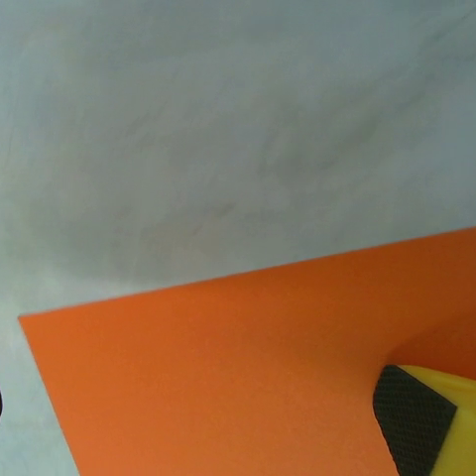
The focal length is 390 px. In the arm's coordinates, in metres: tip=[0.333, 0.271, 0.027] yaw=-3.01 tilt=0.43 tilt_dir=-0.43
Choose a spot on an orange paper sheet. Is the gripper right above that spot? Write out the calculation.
Orange paper sheet: at (241, 374)
Going straight down, the gripper lands at: (211, 351)
Offset right in the picture: about 0.008 m
Offset up in the picture: about -0.005 m
Picture right, in the arm's axes = (cos(yaw), sin(yaw)) = (cos(-3.01), sin(-3.01)) = (-0.991, -0.131)
Picture up, in the arm's axes = (-sin(yaw), cos(yaw)) = (0.131, -0.991)
Move = offset right * picture right + offset up * picture up = 0.008 * (-0.991, -0.131) + (-0.005) * (0.131, -0.991) = (-0.009, 0.004) m
Target = tip + move = (0.333, 0.271) + (-0.009, 0.004) = (0.324, 0.275) m
Length of the move = sqrt((-0.009)^2 + 0.004^2) = 0.010 m
Lined up (within 0.02 m)? 0.010 < 0.02, so yes
